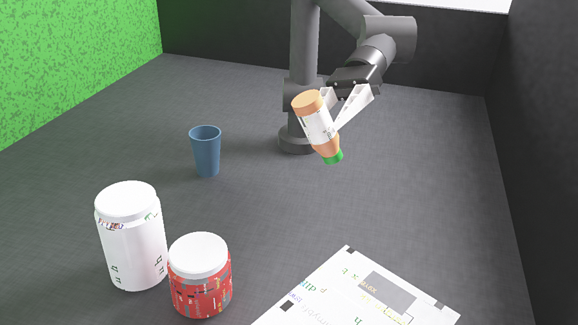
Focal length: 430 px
Prompt: is the jar located at <200, 275> behind point <297, 77> depth-wise
Response: no

Prompt: is the cup located at <206, 149> behind the bottle located at <317, 125> depth-wise
Response: yes

Prompt: is point <253, 131> behind point <141, 202> depth-wise
Response: yes

Prompt: What's the distance to point <164, 287> from the camera position, in cm? Leave out the unit.
Response: 66.8

Prompt: Distance from the jar located at <200, 275> to the cup located at <206, 149>, in cm? Leave out the unit.
Response: 34.7

Prompt: Roughly how far is point <253, 131> from the bottle located at <317, 125> in the actual scene, in cm? Leave out the unit.
Response: 51.2

Prompt: Point <171, 279> is how far from point <197, 247>, in cm? Leave out the unit.
Response: 5.4

